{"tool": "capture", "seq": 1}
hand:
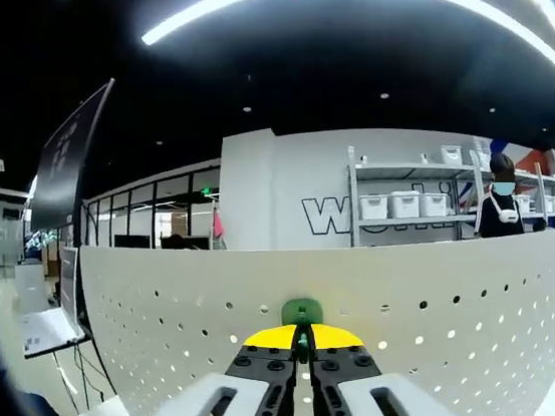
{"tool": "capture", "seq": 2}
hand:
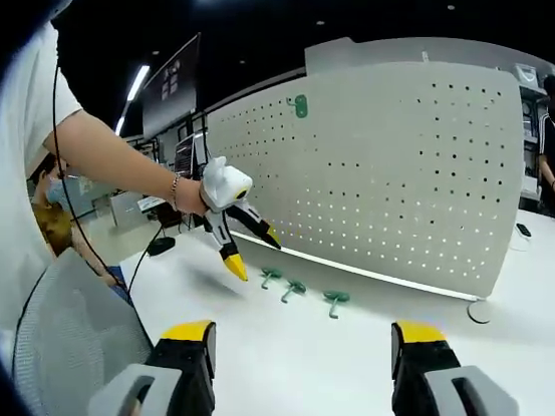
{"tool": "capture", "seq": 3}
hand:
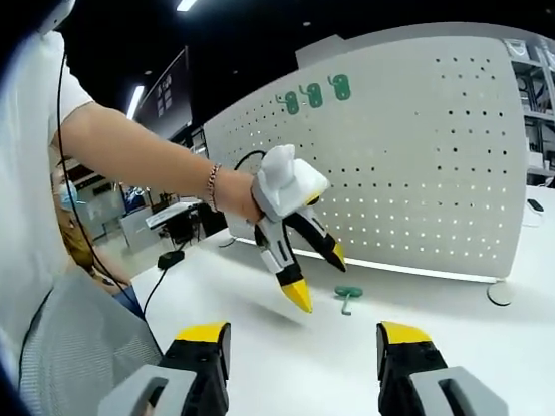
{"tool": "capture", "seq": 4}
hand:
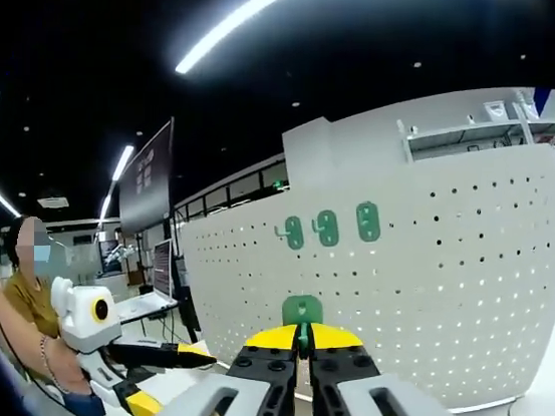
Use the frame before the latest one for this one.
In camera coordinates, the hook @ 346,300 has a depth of 0.3 metres.
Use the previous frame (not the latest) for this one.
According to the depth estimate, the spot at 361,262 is 0.4 metres from the camera.
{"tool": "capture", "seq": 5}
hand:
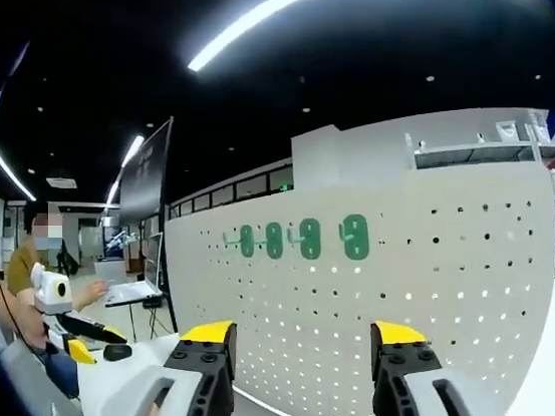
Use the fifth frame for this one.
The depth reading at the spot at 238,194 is 4.7 metres.
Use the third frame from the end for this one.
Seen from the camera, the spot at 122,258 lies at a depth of 3.3 metres.
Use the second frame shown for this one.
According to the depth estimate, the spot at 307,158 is 0.4 metres from the camera.
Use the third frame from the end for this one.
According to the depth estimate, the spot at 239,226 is 0.6 metres from the camera.
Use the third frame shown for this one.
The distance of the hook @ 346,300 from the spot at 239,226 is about 0.4 metres.
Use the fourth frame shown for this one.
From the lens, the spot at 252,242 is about 0.3 metres away.
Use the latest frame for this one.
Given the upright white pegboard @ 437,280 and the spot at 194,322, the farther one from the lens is the spot at 194,322.
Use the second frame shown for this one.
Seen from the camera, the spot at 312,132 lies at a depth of 0.4 metres.
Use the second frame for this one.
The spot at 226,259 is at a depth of 0.3 metres.
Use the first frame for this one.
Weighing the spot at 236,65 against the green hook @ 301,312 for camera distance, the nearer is the green hook @ 301,312.
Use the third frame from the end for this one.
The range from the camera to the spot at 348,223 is 0.4 metres.
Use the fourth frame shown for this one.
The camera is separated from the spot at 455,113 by 1.8 metres.
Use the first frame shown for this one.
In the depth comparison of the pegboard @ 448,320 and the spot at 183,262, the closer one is the pegboard @ 448,320.
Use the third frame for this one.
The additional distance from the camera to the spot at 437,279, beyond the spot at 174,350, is 0.2 metres.
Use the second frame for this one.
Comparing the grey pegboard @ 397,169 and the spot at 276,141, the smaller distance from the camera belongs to the grey pegboard @ 397,169.
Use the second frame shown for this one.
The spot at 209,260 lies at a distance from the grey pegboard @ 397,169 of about 0.5 metres.
